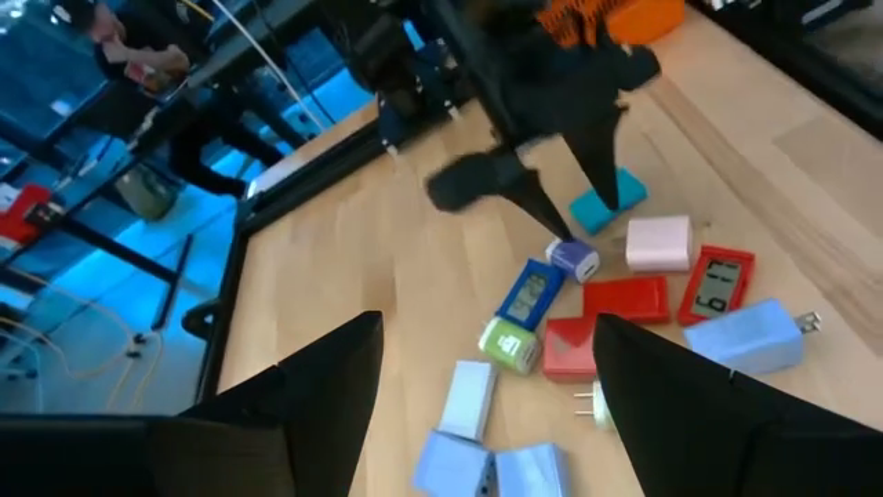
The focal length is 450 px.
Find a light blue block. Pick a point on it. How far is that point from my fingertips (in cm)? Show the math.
Where the fingertips would meet: pixel (487, 331), depth ≈ 11.0 cm
Light blue block: pixel (531, 467), depth ≈ 30.6 cm
Forward = object depth - fingertip depth = 30.6 - 11.0 = 19.6 cm
Right of the fingertips ≈ 4.9 cm
Down from the fingertips ≈ 12.8 cm
Distance = √(forward² + right² + down²) = √(19.6² + 4.9² + 12.8²) = 23.9 cm
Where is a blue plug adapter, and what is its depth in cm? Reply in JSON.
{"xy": [749, 338], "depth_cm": 26.5}
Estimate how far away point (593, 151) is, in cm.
34.5
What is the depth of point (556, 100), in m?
0.29
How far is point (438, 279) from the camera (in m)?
0.49
